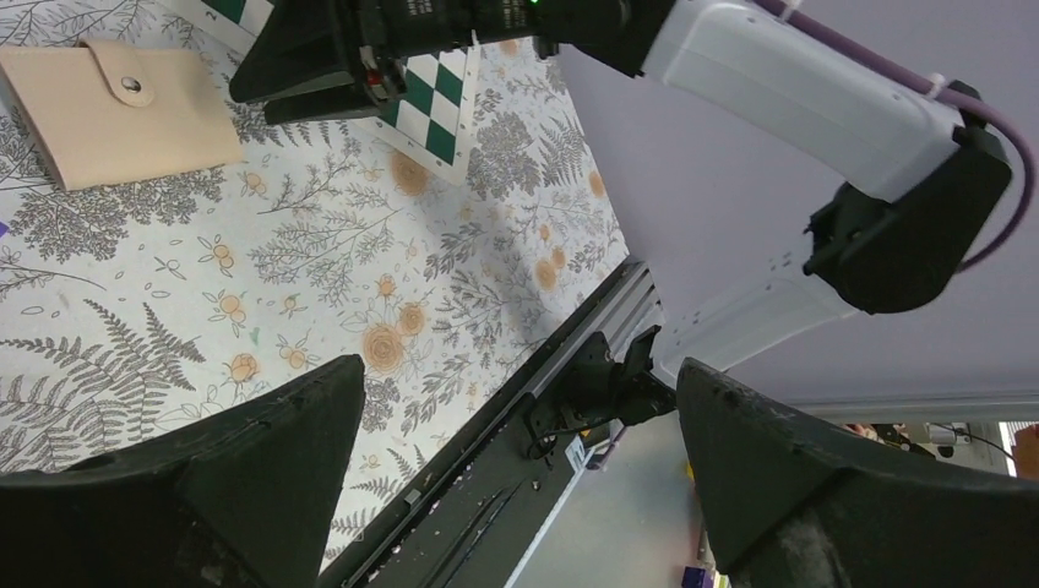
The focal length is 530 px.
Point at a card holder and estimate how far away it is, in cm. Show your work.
Pixel: (124, 110)
Opposite edges: (111, 41), (131, 181)
Size in the image = √((131 - 111)² + (181 - 41)²) = 141 px
True size ≈ 8.2 cm
Distance = focal length × true size / size in the image = 530 × 8.2 / 141 = 30.8 cm
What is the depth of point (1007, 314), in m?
0.653
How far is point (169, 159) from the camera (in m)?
0.328
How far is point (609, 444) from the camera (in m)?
0.686
